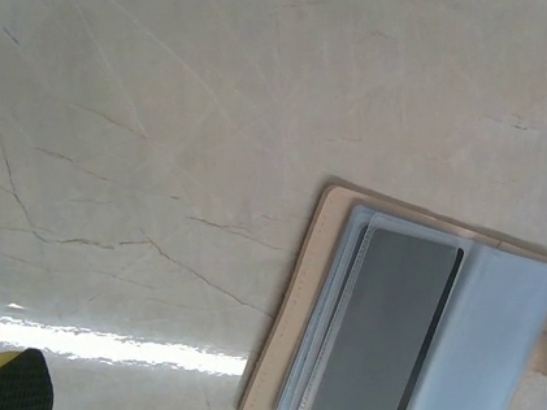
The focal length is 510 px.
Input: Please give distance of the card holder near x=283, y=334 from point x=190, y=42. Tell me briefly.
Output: approx 11.7 cm
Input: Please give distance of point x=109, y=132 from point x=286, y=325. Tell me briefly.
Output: approx 10.1 cm
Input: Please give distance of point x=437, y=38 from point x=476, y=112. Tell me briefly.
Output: approx 3.9 cm
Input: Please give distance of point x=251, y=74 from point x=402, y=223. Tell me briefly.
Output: approx 8.6 cm
